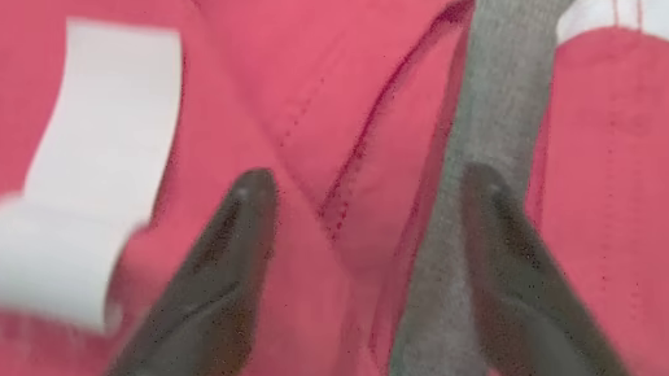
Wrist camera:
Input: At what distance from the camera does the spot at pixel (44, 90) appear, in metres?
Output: That's 0.132m.
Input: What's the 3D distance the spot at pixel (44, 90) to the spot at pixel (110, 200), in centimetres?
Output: Roughly 3.0cm.
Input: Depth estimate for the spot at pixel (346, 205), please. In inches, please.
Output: About 5.1in.
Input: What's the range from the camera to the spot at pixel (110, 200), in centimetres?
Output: It's roughly 12.2cm from the lens.
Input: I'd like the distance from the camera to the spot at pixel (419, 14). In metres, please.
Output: It's 0.138m away.
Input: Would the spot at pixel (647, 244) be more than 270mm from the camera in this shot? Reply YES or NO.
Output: NO
